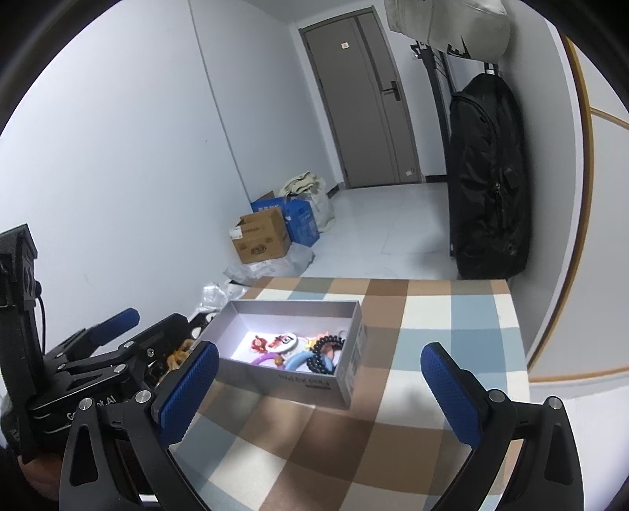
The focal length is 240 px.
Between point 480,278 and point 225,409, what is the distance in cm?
51.9

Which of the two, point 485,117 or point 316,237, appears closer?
point 485,117

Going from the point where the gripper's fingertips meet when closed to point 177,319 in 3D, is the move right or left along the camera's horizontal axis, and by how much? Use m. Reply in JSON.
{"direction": "left", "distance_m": 0.092}

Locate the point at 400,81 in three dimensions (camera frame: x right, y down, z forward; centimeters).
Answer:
(74.7, -180.8, 166.7)

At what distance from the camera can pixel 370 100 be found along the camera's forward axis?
6.248 feet

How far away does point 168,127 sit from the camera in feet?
2.755

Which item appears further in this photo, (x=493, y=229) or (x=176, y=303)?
(x=176, y=303)

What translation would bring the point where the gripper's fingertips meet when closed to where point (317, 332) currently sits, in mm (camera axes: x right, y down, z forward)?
(-6, 37, 163)

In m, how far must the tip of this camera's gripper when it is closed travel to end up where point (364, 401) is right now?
0.128

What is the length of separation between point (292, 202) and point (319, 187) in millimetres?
285

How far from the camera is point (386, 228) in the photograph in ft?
4.961

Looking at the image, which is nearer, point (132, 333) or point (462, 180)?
point (462, 180)

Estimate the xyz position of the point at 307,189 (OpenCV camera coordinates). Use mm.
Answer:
(-87, -529, 1479)

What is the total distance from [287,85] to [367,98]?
0.789 meters

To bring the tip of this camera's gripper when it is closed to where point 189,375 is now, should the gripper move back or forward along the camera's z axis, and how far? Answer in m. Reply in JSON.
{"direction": "back", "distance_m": 0.055}

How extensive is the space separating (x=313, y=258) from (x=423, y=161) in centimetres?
162.6

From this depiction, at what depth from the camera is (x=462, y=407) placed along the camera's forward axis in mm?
62

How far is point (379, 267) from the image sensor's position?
1.169 metres

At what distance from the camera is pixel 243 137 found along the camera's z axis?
1.308 metres

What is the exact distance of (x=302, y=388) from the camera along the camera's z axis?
0.665ft

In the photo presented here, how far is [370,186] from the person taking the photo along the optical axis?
248.1 cm

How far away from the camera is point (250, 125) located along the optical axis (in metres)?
1.351

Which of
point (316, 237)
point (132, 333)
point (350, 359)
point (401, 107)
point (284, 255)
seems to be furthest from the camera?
point (401, 107)

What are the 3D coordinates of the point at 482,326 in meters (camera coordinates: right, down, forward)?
(0.189, 0.063, 0.234)

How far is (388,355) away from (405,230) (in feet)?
4.284

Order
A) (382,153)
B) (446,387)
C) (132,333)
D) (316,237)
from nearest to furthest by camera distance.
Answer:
(446,387) → (132,333) → (316,237) → (382,153)

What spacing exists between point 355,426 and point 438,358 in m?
0.148
